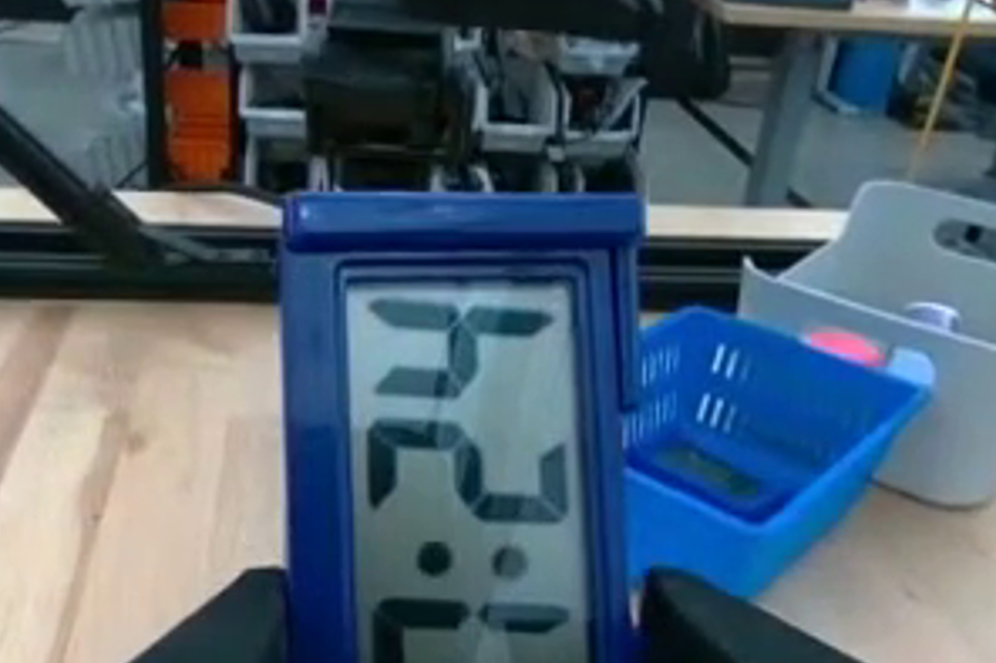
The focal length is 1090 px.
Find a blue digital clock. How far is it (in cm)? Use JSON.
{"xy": [455, 291], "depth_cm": 10.1}
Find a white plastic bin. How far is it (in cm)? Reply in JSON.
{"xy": [886, 267], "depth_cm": 63.6}
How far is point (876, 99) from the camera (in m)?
3.589
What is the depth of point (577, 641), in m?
0.098
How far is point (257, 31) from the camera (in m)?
2.267
